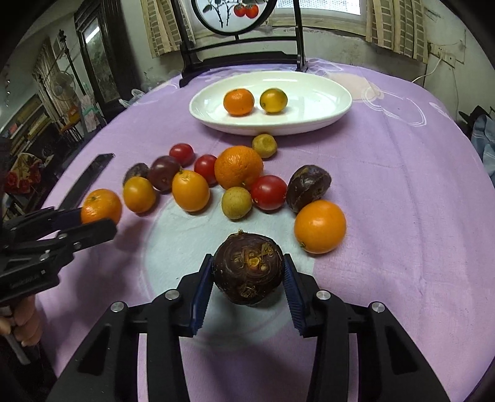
Query: If this photo were mirrored left-to-right, would the smooth orange at pixel (239, 165) appear on the left or right of the small orange at pixel (320, 225)?
Result: Right
Query: From the camera's view, can you rule out the small orange at pixel (320, 225) being to the left of the smooth orange at pixel (239, 165)?
Result: Yes
Query: Working up from the photo's lower edge, would the smooth orange at pixel (239, 165) be met sooner than the dark brown fruit at pixel (248, 261)?
Result: No
Query: Which of the smooth orange at pixel (239, 165) or the dark brown fruit at pixel (248, 261) would a ball rolled straight from the camera at constant speed take longer to hit, if aimed at each in turn?
Result: The smooth orange
